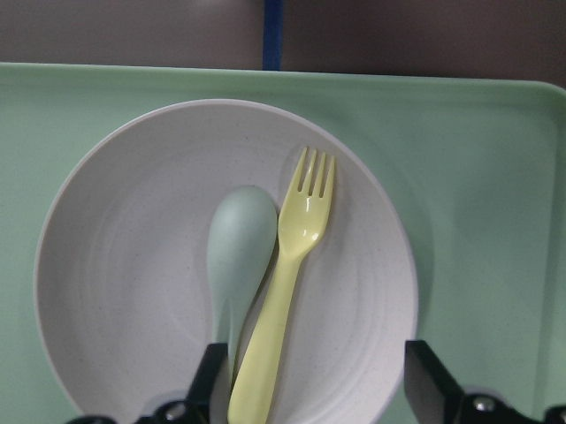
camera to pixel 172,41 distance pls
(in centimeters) 23.3 centimeters
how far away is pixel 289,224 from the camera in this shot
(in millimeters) 218 millimeters
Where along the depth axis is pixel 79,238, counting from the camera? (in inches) 8.9 inches
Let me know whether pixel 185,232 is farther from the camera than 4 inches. Yes
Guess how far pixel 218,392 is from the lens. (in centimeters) 13.1 centimeters
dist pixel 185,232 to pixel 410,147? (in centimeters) 13.2 centimeters
